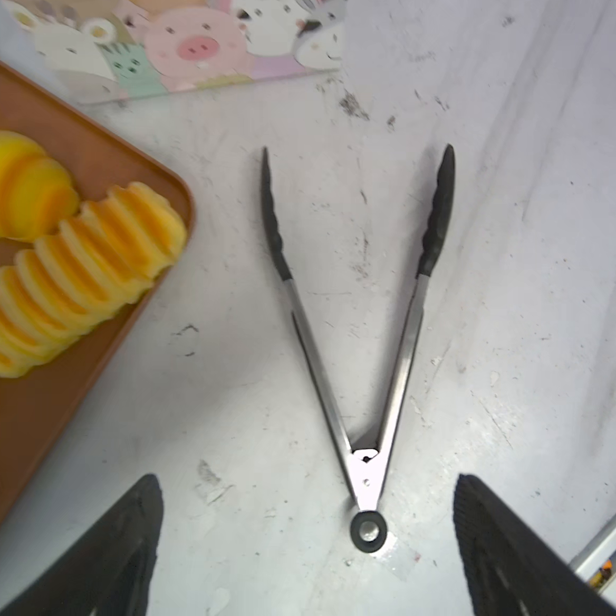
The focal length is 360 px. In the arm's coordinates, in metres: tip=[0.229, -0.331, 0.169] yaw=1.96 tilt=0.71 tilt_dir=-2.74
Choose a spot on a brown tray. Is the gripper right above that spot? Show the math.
Brown tray: pixel (17, 412)
Going straight down, the gripper lands at: (311, 433)
Error right in the picture ≈ -0.200 m
Error up in the picture ≈ 0.014 m
Picture right, in the arm's axes = (cos(yaw), sin(yaw)) = (cos(1.96), sin(1.96)) = (-0.379, 0.925)
Picture up, in the arm's axes = (-sin(yaw), cos(yaw)) = (-0.925, -0.379)
Move = error right × picture right + error up × picture up = -0.200 × (-0.379, 0.925) + 0.014 × (-0.925, -0.379) = (0.063, -0.190) m
New position = tip + move = (0.229, -0.331) + (0.063, -0.190) = (0.292, -0.521) m
Length of the move = √(0.063² + (-0.190)²) = 0.200 m
Lined up (within 0.02 m)? 0.200 ≥ 0.02, so no
